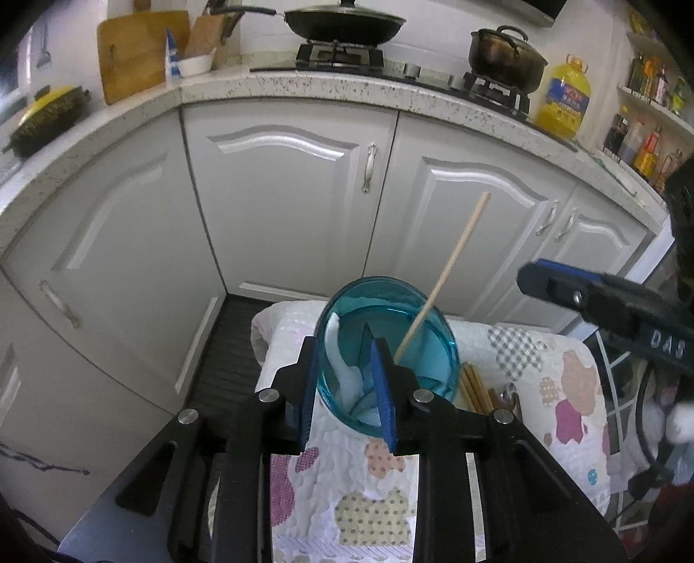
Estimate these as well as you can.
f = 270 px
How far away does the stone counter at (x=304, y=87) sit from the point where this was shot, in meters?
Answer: 0.358
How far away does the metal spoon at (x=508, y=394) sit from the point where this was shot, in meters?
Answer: 0.291
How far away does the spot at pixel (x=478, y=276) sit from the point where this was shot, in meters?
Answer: 0.678
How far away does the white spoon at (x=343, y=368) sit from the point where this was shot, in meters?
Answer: 0.209
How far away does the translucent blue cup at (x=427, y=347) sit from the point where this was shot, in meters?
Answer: 0.224
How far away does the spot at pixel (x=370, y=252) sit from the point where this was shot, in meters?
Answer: 0.667
